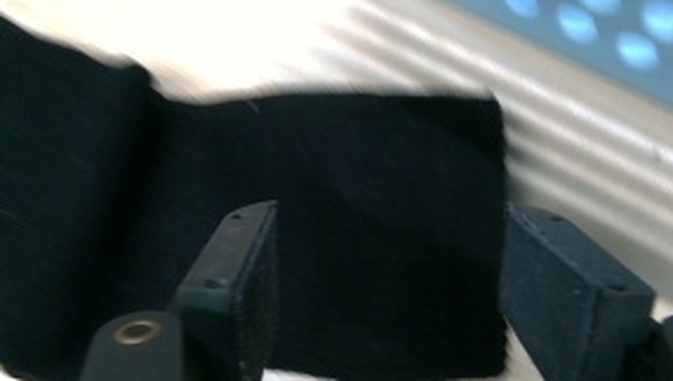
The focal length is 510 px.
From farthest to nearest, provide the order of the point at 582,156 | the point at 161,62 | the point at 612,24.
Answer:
the point at 161,62, the point at 582,156, the point at 612,24

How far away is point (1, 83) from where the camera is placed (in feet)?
0.553

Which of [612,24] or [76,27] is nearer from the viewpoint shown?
[612,24]

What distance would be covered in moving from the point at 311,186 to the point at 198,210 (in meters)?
0.032

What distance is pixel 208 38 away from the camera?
0.165 metres

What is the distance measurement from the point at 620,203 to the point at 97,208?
0.140 meters

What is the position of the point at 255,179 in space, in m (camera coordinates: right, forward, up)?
(-0.022, 0.137, 0.003)

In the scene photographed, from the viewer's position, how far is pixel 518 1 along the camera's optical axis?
12.7 centimetres

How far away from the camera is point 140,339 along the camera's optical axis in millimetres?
66

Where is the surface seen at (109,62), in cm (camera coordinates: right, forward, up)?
(-7.3, 16.6, 4.1)

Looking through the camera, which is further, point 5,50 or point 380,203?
point 5,50

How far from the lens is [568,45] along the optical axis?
134 millimetres

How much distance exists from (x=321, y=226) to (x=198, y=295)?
2.55 inches

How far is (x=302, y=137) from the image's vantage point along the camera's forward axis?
138 millimetres

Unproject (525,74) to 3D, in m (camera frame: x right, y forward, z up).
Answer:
(0.054, 0.145, 0.033)

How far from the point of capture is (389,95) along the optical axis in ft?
0.490

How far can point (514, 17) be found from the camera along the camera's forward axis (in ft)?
0.446

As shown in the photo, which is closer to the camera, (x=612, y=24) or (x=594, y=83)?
(x=612, y=24)

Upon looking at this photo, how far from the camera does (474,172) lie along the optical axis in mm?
124

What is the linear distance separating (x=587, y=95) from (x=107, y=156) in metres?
0.133

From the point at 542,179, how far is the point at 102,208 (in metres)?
0.120

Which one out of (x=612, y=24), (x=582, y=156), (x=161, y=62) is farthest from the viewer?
(x=161, y=62)

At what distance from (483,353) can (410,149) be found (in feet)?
0.186
